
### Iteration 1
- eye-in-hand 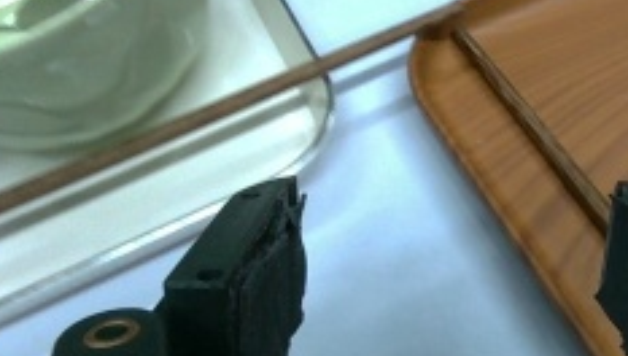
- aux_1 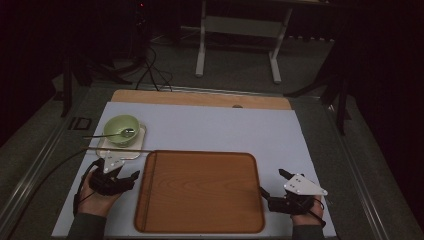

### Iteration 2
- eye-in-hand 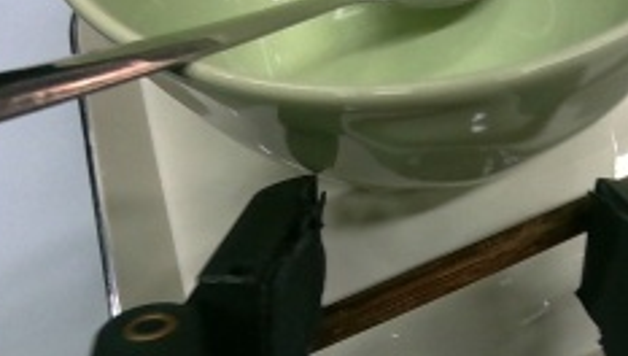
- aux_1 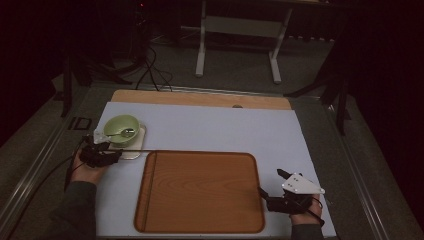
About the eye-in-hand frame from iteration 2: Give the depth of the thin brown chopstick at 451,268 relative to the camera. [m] 0.094 metres
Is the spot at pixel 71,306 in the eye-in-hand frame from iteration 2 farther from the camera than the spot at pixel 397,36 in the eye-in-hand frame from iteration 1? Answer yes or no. no
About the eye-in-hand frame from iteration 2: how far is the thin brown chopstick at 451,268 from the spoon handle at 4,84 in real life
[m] 0.066 metres
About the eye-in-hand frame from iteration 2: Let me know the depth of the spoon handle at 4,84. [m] 0.054 metres
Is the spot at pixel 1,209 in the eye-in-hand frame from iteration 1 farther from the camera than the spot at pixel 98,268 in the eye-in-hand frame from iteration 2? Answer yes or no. yes
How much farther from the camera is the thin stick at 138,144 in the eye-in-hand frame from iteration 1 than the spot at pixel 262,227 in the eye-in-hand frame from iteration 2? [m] 0.102 metres
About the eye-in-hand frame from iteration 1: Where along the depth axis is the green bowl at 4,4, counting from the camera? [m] 0.234 metres
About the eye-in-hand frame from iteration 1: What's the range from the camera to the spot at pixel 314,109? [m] 0.199 metres
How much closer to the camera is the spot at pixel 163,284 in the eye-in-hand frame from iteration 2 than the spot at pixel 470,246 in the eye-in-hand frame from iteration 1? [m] 0.036 metres
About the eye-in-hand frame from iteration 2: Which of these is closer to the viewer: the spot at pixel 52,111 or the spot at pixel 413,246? the spot at pixel 413,246
